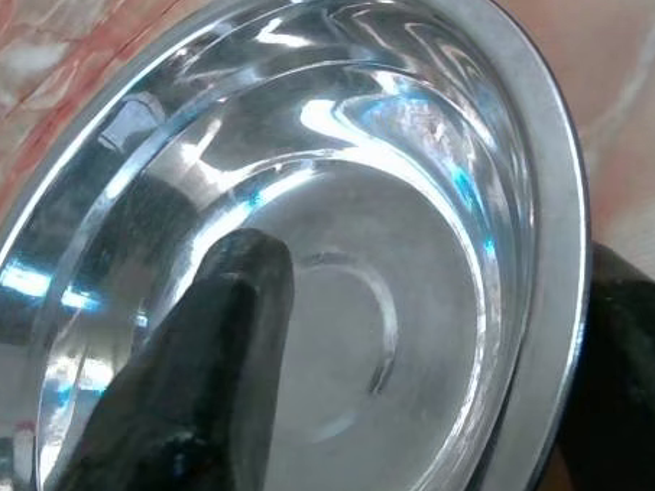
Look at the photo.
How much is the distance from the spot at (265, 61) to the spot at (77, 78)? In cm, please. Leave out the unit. 19.4
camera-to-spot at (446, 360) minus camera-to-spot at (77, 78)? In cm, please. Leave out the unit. -18.4
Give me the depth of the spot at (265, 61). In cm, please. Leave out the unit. 15.0
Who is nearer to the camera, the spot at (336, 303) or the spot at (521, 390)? spot at (521, 390)
